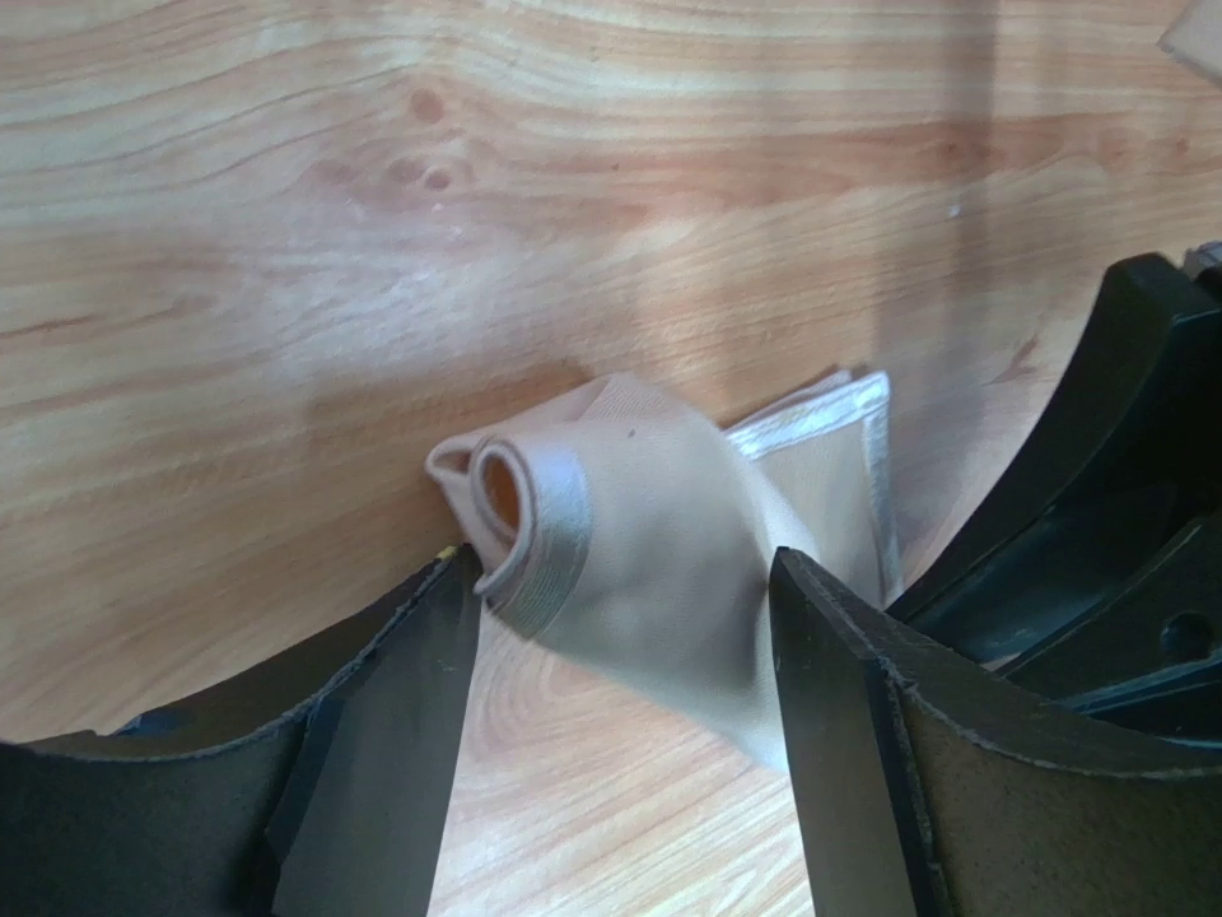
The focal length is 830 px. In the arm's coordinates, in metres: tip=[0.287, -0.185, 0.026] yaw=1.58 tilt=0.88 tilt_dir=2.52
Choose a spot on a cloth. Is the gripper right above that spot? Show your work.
Cloth: pixel (630, 507)
Going straight down, the gripper lands at: (623, 571)
Error right in the picture ≈ -0.004 m
Error up in the picture ≈ 0.015 m
Picture right, in the arm's axes = (cos(yaw), sin(yaw)) = (cos(1.58), sin(1.58)) = (-0.009, 1.000)
Picture up, in the arm's axes = (-sin(yaw), cos(yaw)) = (-1.000, -0.009)
Move = error right × picture right + error up × picture up = -0.004 × (-0.009, 1.000) + 0.015 × (-1.000, -0.009) = (-0.015, -0.004) m
New position = tip + move = (0.287, -0.185) + (-0.015, -0.004) = (0.272, -0.189) m
Distance to move = √((-0.015)² + (-0.004)²) = 0.016 m
Lined up (within 0.02 m)? 0.016 < 0.02, so yes
